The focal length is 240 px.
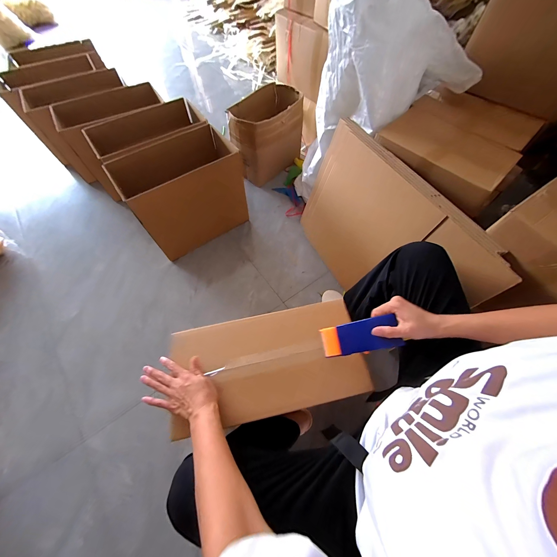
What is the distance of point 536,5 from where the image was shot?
1.877 ft

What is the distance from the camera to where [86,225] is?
3.550ft

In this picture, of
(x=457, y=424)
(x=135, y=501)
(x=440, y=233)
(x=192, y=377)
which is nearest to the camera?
(x=457, y=424)

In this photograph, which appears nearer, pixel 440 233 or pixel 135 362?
pixel 440 233

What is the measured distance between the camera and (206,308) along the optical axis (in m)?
0.927

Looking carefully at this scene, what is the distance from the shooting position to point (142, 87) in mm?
1011

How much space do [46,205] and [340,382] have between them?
1.593 meters

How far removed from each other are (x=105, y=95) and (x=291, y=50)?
2.772ft

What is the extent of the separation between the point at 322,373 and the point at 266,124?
0.999 m

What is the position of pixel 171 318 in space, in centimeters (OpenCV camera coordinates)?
(-40.2, 15.1, 88.7)

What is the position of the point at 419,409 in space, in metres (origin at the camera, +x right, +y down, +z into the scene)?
(0.158, 0.146, 0.264)

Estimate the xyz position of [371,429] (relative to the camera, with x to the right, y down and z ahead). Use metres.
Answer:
(0.158, 0.257, 0.403)

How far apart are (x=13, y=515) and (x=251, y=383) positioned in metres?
0.797

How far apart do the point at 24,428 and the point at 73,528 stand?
350 mm

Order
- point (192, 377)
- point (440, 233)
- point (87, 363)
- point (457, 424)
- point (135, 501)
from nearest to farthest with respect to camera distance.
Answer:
1. point (457, 424)
2. point (192, 377)
3. point (440, 233)
4. point (135, 501)
5. point (87, 363)

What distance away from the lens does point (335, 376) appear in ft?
1.574

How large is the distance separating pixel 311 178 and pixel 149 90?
800mm

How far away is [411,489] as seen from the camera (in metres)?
0.203

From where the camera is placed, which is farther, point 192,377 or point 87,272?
point 87,272

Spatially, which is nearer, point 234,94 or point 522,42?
point 522,42

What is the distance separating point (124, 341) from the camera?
0.838 metres

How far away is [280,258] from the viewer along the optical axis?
1.037 m

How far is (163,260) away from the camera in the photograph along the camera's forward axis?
103.0 cm
